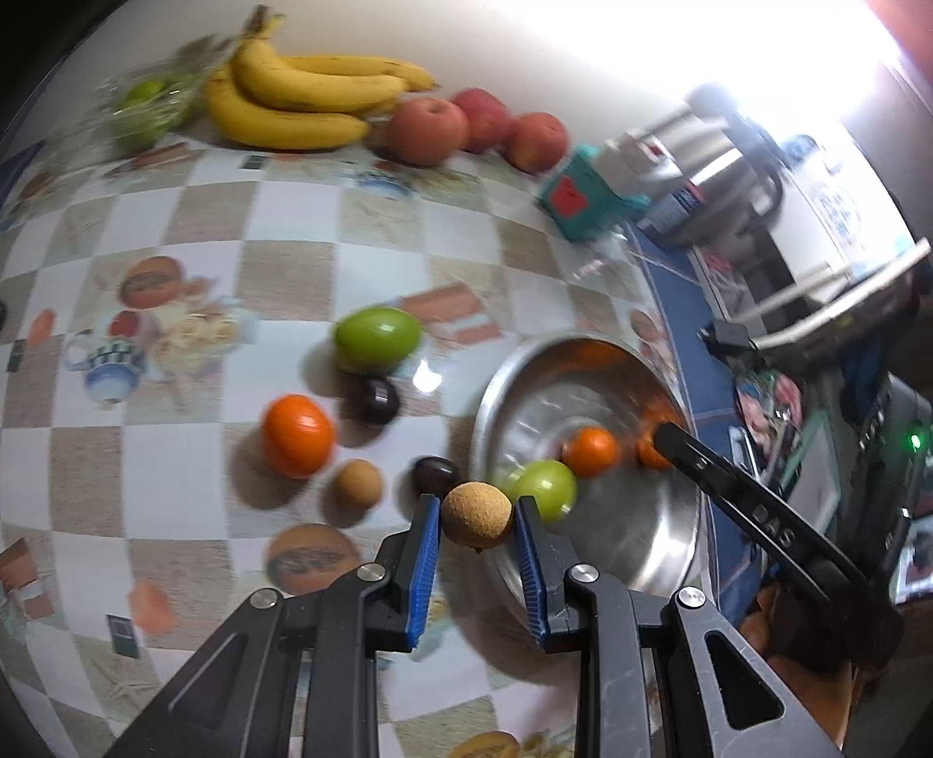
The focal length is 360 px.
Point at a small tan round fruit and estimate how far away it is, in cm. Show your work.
Location: (476, 516)
Edges: (464, 546), (489, 484)
Apparent size = √((489 − 464)² + (546 − 484)²) = 67 px
Actual size ≈ 2.3 cm
Distance = focal length × actual size ÷ apparent size = 360 × 2.3 ÷ 67 = 12.4 cm
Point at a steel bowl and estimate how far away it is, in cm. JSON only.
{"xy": [659, 554], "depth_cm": 26.8}
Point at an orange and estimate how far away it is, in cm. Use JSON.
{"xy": [589, 449], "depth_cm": 22.6}
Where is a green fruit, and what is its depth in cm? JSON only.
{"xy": [377, 337], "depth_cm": 18.0}
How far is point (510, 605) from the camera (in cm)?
17.2
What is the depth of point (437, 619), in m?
0.183
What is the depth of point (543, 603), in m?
0.072
